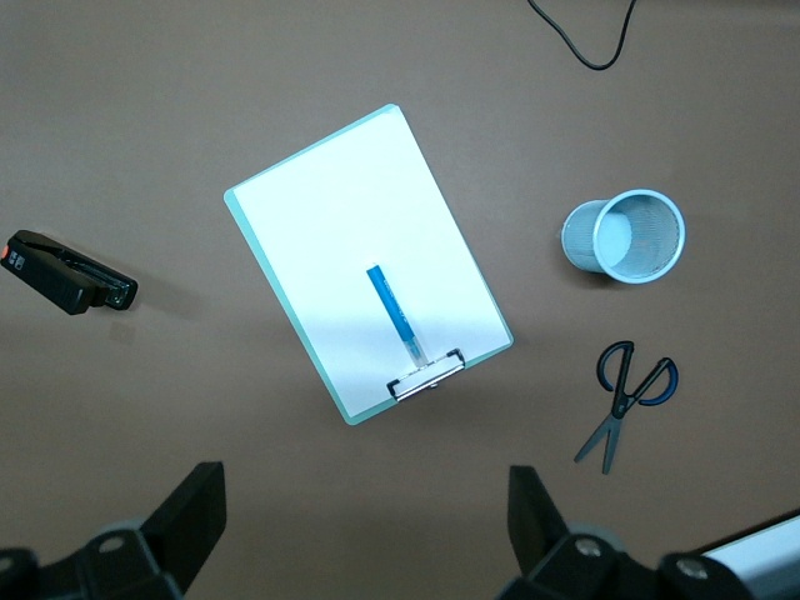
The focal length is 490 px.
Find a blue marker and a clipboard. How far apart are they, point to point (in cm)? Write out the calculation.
Blue marker: at (376, 275), depth ≈ 55.2 cm
Clipboard: at (354, 203), depth ≈ 54.9 cm
Gap in the image plane ≈ 8.6 cm
Depth gap = 55.2 - 54.9 = 0.3 cm
Distance = √(gap in the image plane² + depth gap²) = √(8.6² + 0.3²) = 8.6 cm
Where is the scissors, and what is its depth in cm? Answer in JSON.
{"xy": [623, 400], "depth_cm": 57.3}
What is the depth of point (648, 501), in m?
0.589
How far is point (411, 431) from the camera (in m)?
0.579
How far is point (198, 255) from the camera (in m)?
0.556
